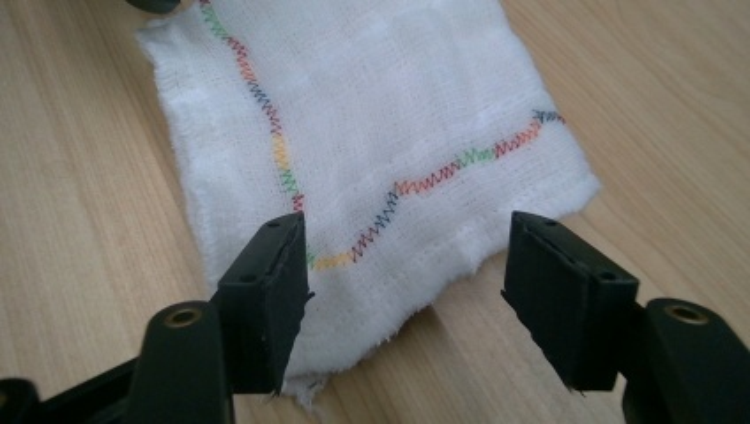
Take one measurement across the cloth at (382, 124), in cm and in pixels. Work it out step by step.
Real span ~ 12.7 cm
Edges: (193, 228), (522, 48)
Apparent span = sqrt((522 - 193)**2 + (228 - 48)**2) = 375 px
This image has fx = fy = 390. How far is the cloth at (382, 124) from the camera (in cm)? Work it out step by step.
Distance = focal length * real span / apparent span = 390 * 12.7 / 375 = 13.2 cm
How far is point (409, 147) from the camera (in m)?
0.12
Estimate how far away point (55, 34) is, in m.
0.15
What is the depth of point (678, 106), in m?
0.18
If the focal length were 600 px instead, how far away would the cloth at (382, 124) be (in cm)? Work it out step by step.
Distance = focal length * real span / apparent span = 600 * 12.7 / 375 = 20.3 cm
